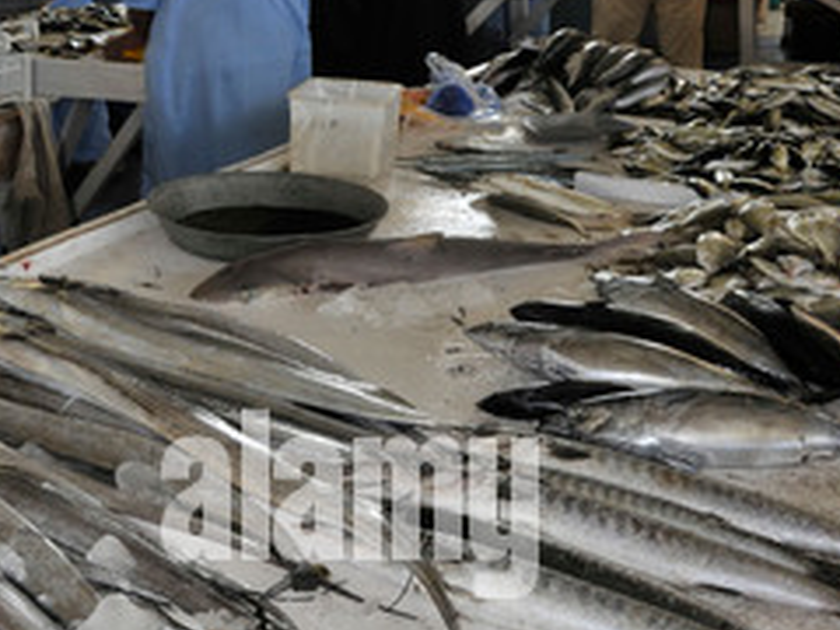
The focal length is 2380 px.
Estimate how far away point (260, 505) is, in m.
3.264
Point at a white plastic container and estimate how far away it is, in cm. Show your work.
Position in the image: (344, 127)
Opposite edges: (292, 124), (397, 131)
Size in the image = √((397 - 292)² + (131 - 124)²) = 105 px
Physical size ≈ 20.6 cm
Depth = focal length · physical size / size in the image = 2380 · 20.6 / 105 = 466.9 cm
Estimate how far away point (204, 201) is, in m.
4.325
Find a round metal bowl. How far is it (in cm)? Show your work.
Position in the image: (264, 211)
Opposite edges: (155, 211), (386, 208)
Size in the image = √((386 - 155)² + (211 - 208)²) = 231 px
Physical size ≈ 41.9 cm
Depth = focal length · physical size / size in the image = 2380 · 41.9 / 231 = 431.7 cm
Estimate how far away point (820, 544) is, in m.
3.277
